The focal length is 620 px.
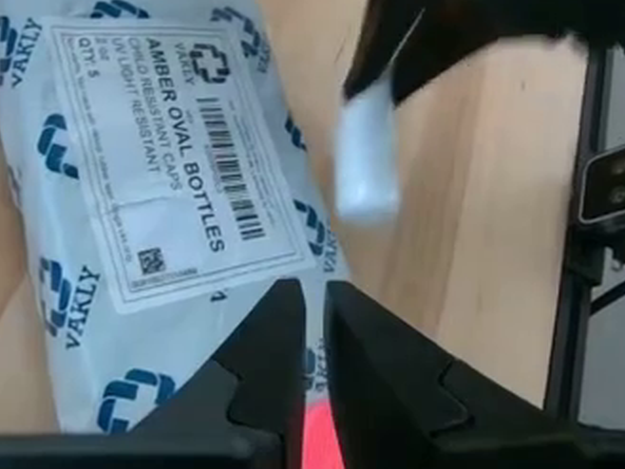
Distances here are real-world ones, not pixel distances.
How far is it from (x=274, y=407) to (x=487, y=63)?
1.218ft

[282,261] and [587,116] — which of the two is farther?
[587,116]

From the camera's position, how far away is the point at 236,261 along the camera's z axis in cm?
20.4

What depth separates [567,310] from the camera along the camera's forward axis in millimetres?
354

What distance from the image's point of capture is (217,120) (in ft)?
0.733

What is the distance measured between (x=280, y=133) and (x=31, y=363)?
127mm

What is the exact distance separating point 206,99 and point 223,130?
0.53 inches

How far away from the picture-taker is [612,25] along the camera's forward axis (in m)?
0.170

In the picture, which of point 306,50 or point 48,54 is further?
point 306,50

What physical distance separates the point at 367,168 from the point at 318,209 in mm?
41

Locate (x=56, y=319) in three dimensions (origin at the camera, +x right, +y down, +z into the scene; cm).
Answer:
(-7.7, 2.5, 17.9)

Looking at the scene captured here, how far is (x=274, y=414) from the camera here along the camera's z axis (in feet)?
0.204

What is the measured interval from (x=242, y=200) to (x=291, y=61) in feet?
0.436

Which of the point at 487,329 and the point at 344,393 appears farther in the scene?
the point at 487,329

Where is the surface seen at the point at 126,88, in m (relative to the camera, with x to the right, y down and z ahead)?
(-0.065, -0.051, 0.208)

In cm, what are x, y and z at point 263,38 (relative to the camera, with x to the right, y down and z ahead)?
(-2.1, -8.2, 25.4)

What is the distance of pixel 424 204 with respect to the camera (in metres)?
0.338

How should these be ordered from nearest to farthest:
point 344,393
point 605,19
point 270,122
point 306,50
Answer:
point 344,393 < point 605,19 < point 270,122 < point 306,50

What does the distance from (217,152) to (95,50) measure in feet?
0.183

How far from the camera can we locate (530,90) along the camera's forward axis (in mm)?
406

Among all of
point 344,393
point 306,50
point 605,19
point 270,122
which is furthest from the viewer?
point 306,50

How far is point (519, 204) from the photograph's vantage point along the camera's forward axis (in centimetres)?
37.3

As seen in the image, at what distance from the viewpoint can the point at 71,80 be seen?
199 mm
